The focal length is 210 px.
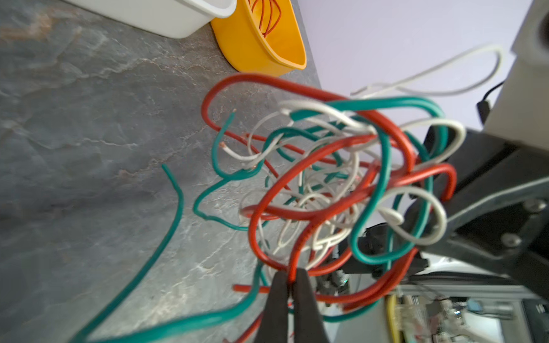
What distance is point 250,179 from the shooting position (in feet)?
0.872

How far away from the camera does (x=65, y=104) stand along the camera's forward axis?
138 mm

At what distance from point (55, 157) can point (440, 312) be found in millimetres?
1401

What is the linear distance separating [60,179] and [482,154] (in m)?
0.237

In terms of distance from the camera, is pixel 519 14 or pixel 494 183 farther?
pixel 519 14

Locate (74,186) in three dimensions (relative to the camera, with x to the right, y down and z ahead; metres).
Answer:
(-0.119, 0.008, 0.134)

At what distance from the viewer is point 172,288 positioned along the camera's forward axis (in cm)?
16.7

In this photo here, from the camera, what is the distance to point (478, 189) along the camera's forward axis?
0.092 meters

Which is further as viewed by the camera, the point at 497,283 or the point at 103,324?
the point at 497,283

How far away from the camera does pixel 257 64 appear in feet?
0.885

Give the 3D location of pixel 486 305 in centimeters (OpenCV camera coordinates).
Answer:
(56.0, 33.2, 54.0)

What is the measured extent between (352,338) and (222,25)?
540mm

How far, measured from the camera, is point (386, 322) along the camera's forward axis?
2.068 feet

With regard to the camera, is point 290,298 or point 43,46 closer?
point 290,298

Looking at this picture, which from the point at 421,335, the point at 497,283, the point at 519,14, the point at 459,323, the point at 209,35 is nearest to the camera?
the point at 209,35

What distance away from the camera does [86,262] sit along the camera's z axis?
132 mm

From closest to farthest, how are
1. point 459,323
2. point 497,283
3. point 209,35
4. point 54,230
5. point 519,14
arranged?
point 54,230, point 209,35, point 519,14, point 497,283, point 459,323

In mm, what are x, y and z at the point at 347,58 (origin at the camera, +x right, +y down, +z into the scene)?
(233, -336, 645)

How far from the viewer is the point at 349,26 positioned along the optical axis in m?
0.628

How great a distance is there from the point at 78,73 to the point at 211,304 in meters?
0.189

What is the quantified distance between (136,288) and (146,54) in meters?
0.173

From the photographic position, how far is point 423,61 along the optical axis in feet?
1.810

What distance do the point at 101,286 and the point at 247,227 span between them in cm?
12.8
